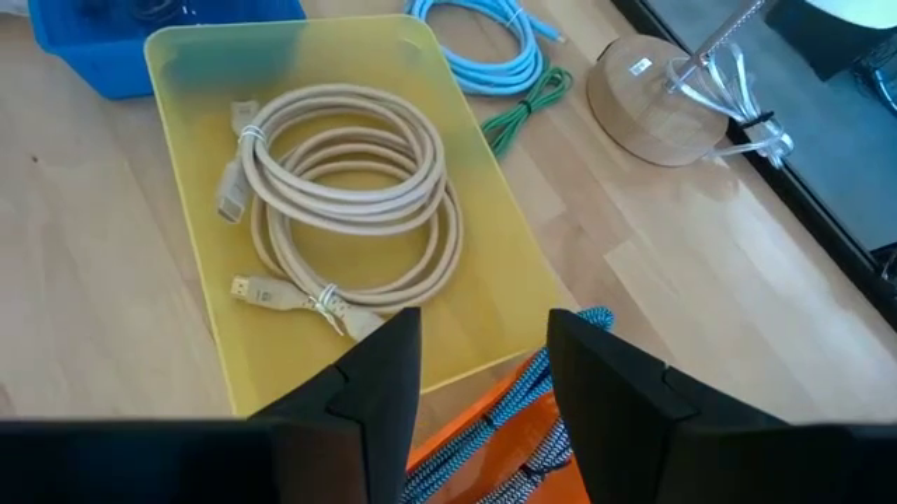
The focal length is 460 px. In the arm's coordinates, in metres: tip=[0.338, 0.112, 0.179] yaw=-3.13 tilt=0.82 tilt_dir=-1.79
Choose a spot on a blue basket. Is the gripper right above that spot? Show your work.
Blue basket: at (91, 51)
Going straight down, the gripper lands at: (388, 411)
Offset right in the image ≈ -0.195 m
Offset up in the image ≈ 0.188 m
Image right, in the arm's axes = (cos(yaw), sin(yaw)) = (cos(-3.13), sin(-3.13)) = (-1.000, -0.012)
Image up, in the arm's axes = (-sin(yaw), cos(yaw)) = (0.012, -1.000)
Move = offset right × image right + offset up × image up = -0.195 × (-1.000, -0.012) + 0.188 × (0.012, -1.000) = (0.197, -0.186) m
Target = tip + move = (0.338, 0.112) + (0.197, -0.186) = (0.535, -0.074) m
Length of the move = √(0.197² + (-0.186)²) = 0.271 m
Lined up (within 0.02 m)? 0.271 ≥ 0.02, so no
